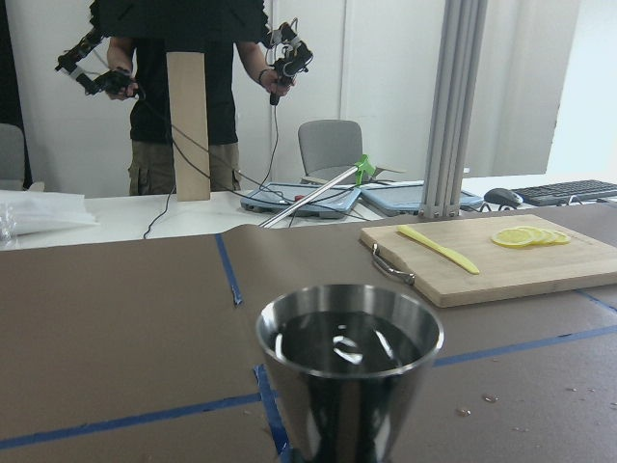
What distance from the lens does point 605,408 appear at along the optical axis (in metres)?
0.349

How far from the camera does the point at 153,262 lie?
0.604m

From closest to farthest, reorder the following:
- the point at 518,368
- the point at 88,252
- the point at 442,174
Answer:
1. the point at 518,368
2. the point at 88,252
3. the point at 442,174

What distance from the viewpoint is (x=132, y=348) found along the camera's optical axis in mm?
418

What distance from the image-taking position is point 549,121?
246.8 centimetres

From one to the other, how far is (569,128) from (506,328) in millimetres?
2472

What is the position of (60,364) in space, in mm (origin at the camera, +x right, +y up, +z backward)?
(-219, -115, -395)

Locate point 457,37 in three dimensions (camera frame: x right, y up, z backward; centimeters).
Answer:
(23.2, 30.7, -69.9)

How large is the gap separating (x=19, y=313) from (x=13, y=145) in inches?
73.12

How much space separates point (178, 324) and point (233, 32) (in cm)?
94.3

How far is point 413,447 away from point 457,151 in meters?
0.565

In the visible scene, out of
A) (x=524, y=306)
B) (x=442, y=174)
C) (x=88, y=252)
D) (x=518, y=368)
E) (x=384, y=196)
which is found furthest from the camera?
(x=384, y=196)

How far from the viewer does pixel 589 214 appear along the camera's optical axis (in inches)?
33.55

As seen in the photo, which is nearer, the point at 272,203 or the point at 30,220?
the point at 30,220

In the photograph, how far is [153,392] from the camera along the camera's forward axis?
362 mm

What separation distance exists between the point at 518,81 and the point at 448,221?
2290 millimetres

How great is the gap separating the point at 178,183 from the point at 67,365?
0.915 meters

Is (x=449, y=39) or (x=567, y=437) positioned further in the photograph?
(x=449, y=39)

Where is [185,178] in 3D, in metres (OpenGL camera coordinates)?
(-0.346, 0.154, -1.256)

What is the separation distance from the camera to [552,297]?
0.525m

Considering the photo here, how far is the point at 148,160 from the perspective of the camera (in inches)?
61.91

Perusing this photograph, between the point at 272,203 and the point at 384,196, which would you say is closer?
the point at 272,203

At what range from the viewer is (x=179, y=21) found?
44.03 inches
